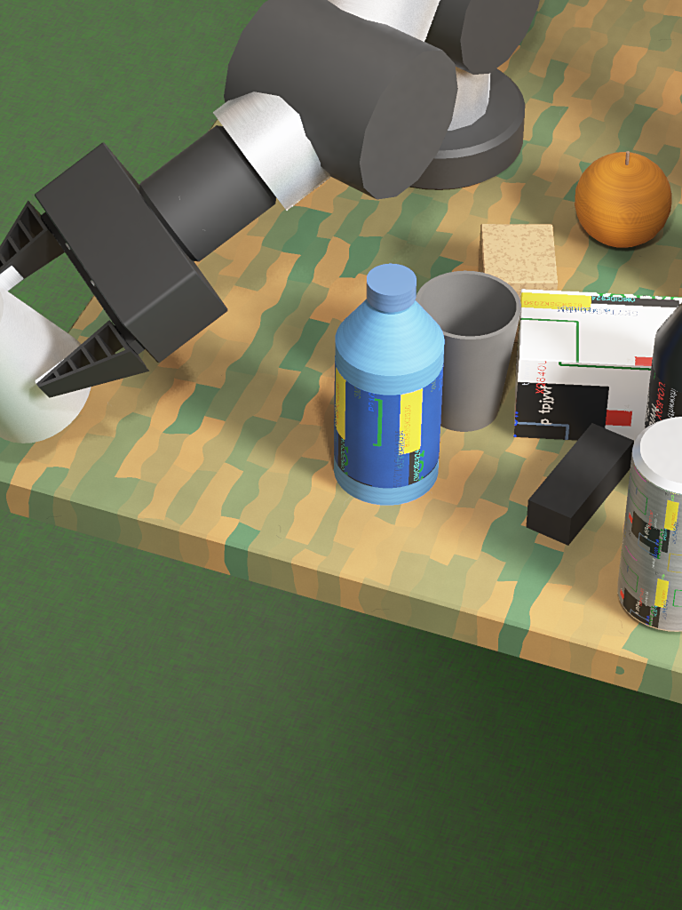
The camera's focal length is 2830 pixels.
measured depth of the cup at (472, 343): 5.8 feet.
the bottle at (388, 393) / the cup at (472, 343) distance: 0.3 feet.
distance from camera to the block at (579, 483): 5.8 feet.
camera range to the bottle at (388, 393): 5.6 feet.
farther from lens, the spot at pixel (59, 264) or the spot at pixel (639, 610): The spot at pixel (59, 264).
